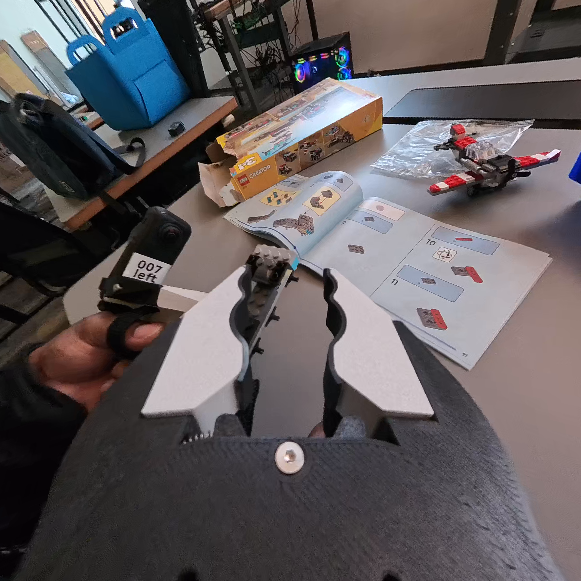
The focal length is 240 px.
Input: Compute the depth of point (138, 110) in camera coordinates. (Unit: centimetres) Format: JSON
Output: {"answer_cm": 103.9}
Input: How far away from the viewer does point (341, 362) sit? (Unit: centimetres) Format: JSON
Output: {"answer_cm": 7.6}
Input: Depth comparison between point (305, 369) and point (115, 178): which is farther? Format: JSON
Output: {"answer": "point (115, 178)"}
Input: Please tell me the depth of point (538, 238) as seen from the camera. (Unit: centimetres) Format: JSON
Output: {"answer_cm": 22.0}
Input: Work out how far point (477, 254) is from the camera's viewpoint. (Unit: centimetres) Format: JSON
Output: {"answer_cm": 22.9}
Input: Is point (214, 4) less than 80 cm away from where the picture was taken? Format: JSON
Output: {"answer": false}
